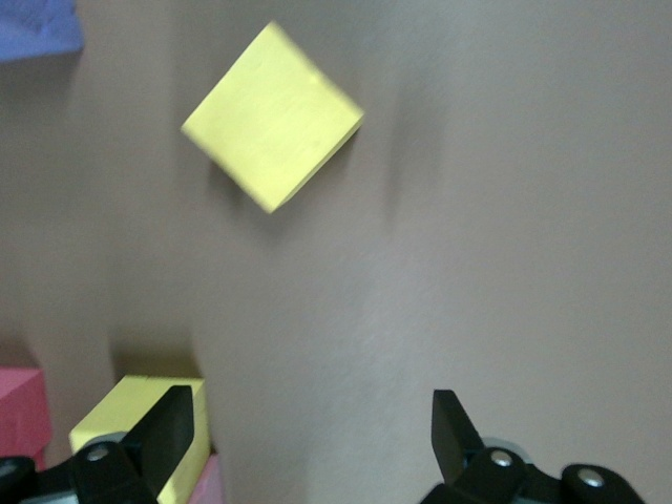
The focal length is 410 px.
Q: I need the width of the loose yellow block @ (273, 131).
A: 0.07 m
